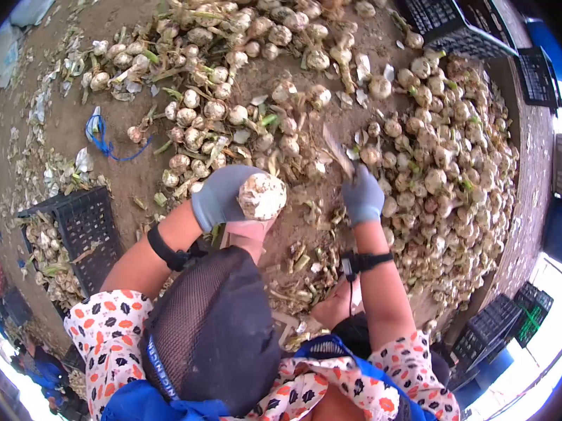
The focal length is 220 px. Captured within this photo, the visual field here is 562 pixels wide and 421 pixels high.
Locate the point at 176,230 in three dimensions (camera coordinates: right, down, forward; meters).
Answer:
(-0.154, 0.030, 0.292)

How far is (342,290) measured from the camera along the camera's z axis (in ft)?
1.955

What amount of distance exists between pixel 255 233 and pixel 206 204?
220mm

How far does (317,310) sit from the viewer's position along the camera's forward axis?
2.063 ft

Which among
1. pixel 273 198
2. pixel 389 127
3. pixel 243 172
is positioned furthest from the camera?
pixel 389 127

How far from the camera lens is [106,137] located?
1.492ft

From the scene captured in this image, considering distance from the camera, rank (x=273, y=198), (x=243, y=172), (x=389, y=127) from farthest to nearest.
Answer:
1. (x=389, y=127)
2. (x=243, y=172)
3. (x=273, y=198)

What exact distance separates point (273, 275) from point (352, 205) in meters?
0.319

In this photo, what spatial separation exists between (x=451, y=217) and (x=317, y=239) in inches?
16.18

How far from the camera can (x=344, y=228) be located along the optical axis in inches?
22.88

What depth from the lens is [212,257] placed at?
28.2 centimetres

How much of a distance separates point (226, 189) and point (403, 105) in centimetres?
54.2

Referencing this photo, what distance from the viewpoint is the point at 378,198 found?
0.425 metres

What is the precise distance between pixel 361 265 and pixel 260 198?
9.92 inches

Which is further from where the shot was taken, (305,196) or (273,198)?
(305,196)

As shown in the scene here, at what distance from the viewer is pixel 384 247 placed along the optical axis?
390 millimetres

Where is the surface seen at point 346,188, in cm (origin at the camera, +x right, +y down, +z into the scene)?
(13.8, -4.6, 44.0)

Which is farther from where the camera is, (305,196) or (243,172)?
(305,196)

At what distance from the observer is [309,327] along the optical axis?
28.07 inches

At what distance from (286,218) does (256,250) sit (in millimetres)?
123

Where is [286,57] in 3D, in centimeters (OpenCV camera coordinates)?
(1.7, -37.1, 42.9)

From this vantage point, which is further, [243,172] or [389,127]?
[389,127]

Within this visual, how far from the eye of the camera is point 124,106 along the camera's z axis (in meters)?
0.441
